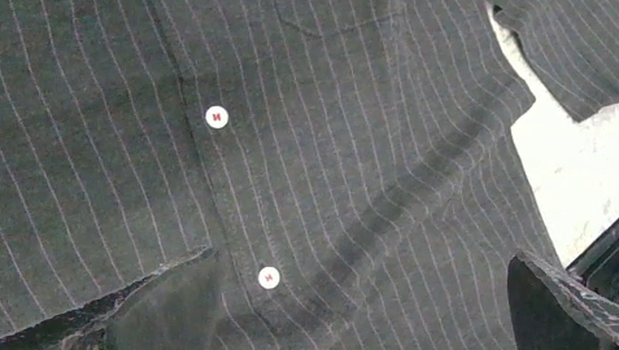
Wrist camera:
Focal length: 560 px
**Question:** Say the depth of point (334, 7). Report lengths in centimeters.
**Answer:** 33.5

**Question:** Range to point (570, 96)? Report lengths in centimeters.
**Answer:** 43.8

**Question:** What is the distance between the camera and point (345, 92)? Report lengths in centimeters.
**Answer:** 34.0

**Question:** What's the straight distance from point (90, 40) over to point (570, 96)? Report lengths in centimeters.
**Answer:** 35.3

